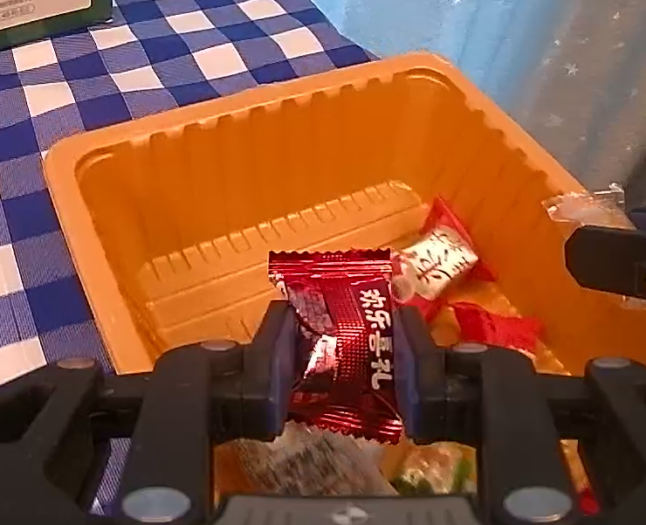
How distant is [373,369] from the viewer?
5.94 inches

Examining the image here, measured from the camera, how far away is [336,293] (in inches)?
6.37

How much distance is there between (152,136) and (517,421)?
0.721 ft

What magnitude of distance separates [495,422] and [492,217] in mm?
244

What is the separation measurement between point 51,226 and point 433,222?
7.35 inches

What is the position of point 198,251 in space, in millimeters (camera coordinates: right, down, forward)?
(-59, -5, 308)

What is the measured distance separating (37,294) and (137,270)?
4.9 centimetres

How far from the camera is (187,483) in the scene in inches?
2.73

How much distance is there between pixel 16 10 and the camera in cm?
35.8

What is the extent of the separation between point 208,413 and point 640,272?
0.13m

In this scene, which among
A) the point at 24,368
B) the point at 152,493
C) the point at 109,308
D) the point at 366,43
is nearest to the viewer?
the point at 152,493

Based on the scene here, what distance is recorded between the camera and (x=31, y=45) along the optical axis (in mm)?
380

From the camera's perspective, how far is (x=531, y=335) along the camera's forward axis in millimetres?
286

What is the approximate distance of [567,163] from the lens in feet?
3.94

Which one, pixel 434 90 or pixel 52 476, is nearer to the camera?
pixel 52 476

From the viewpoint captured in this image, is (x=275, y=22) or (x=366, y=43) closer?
(x=275, y=22)

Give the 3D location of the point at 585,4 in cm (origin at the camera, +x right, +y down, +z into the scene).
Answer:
(43.9, -41.9, 96.6)

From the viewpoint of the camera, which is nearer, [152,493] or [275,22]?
[152,493]

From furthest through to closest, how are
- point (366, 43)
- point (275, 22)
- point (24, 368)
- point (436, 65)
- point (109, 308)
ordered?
point (366, 43) → point (275, 22) → point (436, 65) → point (24, 368) → point (109, 308)

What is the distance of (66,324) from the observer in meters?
0.27

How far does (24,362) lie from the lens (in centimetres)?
25.7

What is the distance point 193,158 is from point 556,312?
18.0 cm

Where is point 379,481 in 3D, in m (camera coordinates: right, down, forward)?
(0.018, 0.072, 0.204)
